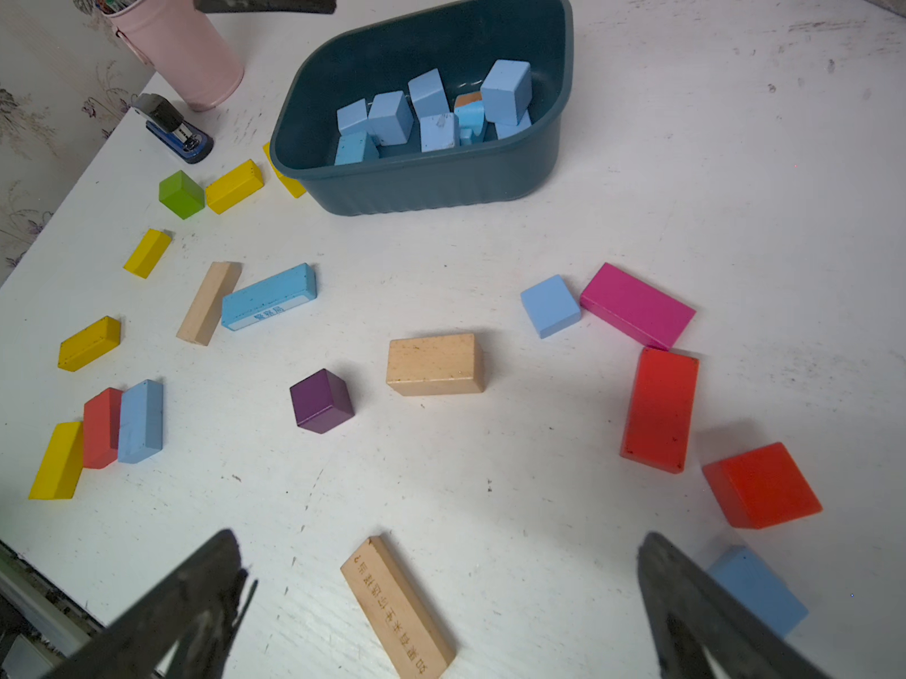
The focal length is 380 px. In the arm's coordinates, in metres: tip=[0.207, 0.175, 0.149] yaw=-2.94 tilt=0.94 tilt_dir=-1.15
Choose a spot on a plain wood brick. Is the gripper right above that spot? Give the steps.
Plain wood brick: at (397, 606)
Where the gripper would land: (513, 542)
Error right in the picture ≈ -0.064 m
Error up in the picture ≈ -0.031 m
Picture right, in the arm's axes = (cos(yaw), sin(yaw)) = (cos(-2.94), sin(-2.94)) = (-0.980, -0.200)
Picture up, in the arm's axes = (-sin(yaw), cos(yaw)) = (0.200, -0.980)
Move = error right * picture right + error up * picture up = -0.064 * (-0.980, -0.200) + (-0.031) * (0.200, -0.980) = (0.057, 0.043) m
New position = tip + move = (0.207, 0.175) + (0.057, 0.043) = (0.264, 0.218) m
Length of the move = sqrt(0.057^2 + 0.043^2) = 0.071 m
Lined up (within 0.02 m)? 0.071 >= 0.02, so no
